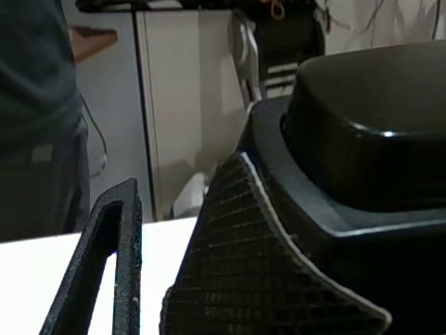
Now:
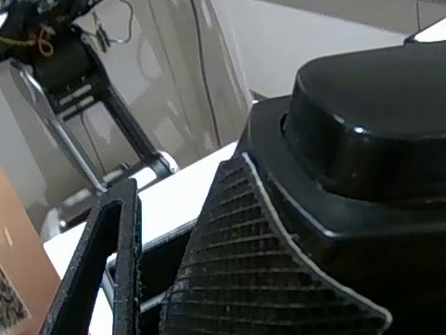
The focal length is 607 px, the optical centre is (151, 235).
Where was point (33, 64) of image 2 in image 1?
[258, 22]
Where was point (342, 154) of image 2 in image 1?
on the gripper
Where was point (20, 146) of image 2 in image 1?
[192, 101]
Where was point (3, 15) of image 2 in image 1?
out of view
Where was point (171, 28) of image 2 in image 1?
[392, 36]
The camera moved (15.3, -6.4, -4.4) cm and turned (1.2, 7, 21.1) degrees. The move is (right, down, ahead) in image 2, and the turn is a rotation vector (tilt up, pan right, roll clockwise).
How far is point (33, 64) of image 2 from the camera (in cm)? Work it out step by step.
Match in image 1: (258, 22)
Lens distortion: small
With the camera's turn undone = (258, 22) rotated by (-1.2, -7, -21.1) degrees = (104, 27)
Parallax in x = 104 − 33 = 71 px
Pixels from centre = 104 − 151 = -47 px
Depth = (focal length × move right − pixels from centre × move ahead) / parallax = (607 × 15.3 − (-47) × (-4.4)) / 71 = (9287.1 − 206.8) / 71 = 9080.3 / 71 = 127.9 cm
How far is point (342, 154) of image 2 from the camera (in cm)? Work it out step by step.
Match in image 1: it moves with the camera, so can't triangulate
Estimated depth ≈ 5.2 cm
